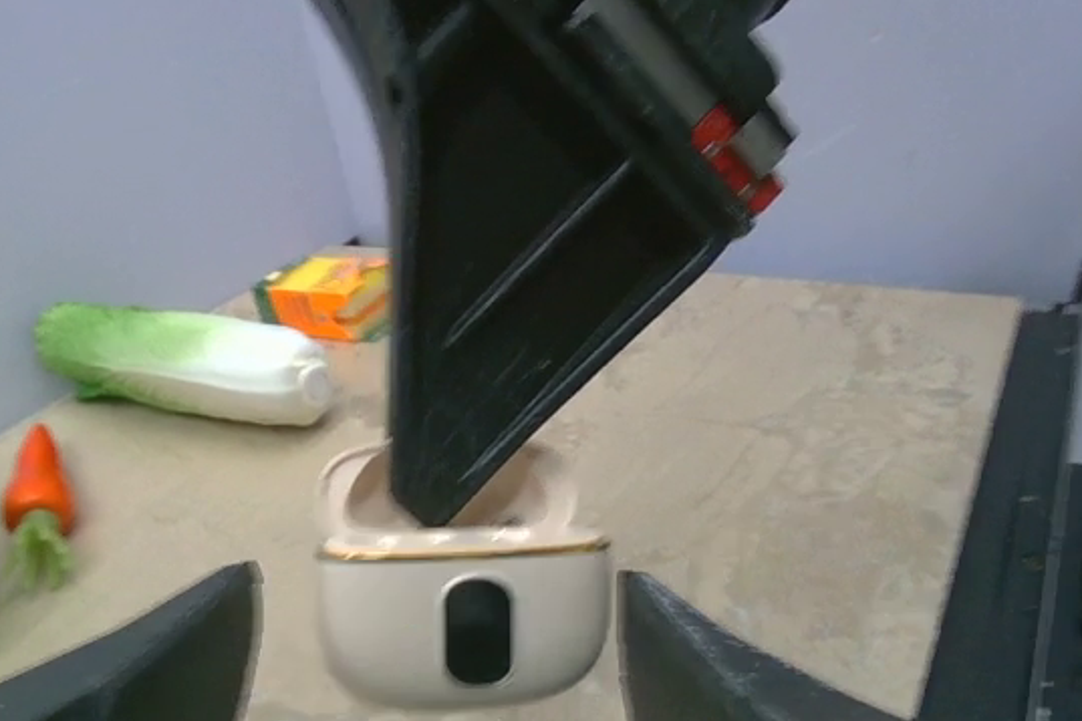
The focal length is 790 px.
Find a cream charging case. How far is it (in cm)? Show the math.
Position in the image: (375, 635)
Endpoints: (317, 580), (614, 572)
Apparent size = sqrt((614 - 317)**2 + (580 - 572)**2) = 297 px
Physical size ~ 5.1 cm
Distance from the camera = focal length * physical size / apparent size = 790 * 5.1 / 297 = 13.6 cm
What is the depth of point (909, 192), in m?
0.608
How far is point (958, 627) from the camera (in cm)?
34.8
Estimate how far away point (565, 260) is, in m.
0.151
